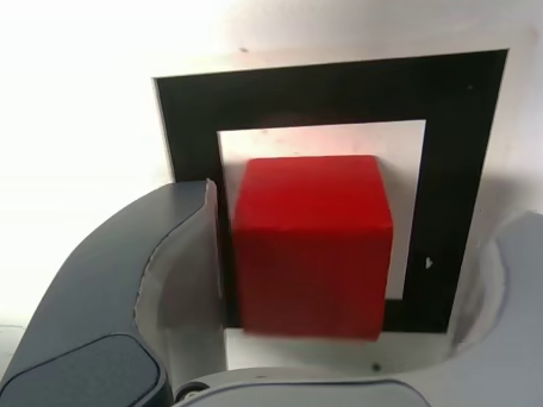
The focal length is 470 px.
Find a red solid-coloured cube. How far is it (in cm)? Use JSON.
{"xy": [312, 225], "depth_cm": 11.5}
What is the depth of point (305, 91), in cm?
13.6
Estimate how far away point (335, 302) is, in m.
0.122
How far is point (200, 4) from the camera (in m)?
0.127
